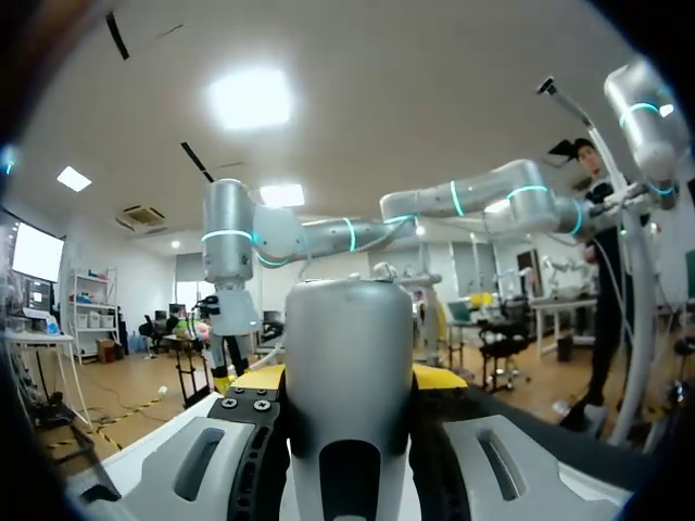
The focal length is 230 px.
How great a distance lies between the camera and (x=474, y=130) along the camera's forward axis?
1.934 metres

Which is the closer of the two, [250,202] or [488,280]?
[250,202]

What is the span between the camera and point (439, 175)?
289.3 centimetres

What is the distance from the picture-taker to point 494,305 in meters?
4.267

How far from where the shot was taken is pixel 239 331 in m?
0.329

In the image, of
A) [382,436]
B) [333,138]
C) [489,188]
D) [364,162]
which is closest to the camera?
[382,436]

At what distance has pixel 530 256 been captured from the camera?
439.5cm

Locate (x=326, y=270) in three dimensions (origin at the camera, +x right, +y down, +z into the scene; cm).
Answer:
(-56.1, 4.4, 480.5)

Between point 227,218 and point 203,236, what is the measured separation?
0.194 feet

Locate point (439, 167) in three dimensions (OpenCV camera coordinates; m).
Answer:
(1.149, -1.350, 2.712)

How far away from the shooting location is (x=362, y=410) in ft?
0.218

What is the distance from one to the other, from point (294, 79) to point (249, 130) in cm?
74.3

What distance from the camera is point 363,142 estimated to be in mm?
2230

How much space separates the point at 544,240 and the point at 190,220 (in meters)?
7.504

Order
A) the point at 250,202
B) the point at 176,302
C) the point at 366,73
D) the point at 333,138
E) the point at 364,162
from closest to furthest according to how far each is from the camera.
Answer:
the point at 250,202, the point at 366,73, the point at 333,138, the point at 364,162, the point at 176,302

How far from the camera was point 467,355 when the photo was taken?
2907 mm

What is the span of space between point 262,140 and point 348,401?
253.3 centimetres

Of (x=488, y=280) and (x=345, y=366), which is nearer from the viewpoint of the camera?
(x=345, y=366)

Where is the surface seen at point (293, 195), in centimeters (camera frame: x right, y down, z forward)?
(-87.8, -107.9, 321.3)

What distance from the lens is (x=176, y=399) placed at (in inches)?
63.40

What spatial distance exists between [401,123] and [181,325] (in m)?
2.910

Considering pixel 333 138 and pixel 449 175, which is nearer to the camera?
pixel 333 138

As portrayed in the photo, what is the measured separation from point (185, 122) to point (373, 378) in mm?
2488
